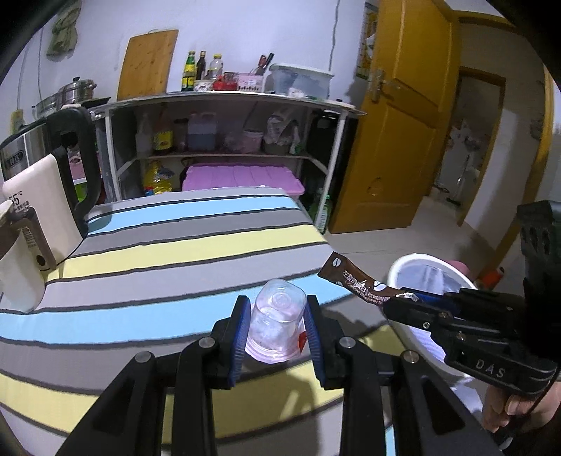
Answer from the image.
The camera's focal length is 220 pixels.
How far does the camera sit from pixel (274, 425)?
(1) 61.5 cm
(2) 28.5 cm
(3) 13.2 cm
3

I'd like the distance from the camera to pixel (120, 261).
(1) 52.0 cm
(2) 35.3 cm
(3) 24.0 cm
3

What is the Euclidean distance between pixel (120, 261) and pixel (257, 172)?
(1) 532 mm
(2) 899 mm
2

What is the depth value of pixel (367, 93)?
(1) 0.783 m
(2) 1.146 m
1

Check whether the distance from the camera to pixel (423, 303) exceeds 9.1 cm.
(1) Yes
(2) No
1

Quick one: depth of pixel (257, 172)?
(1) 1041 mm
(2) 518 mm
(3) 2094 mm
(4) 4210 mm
1

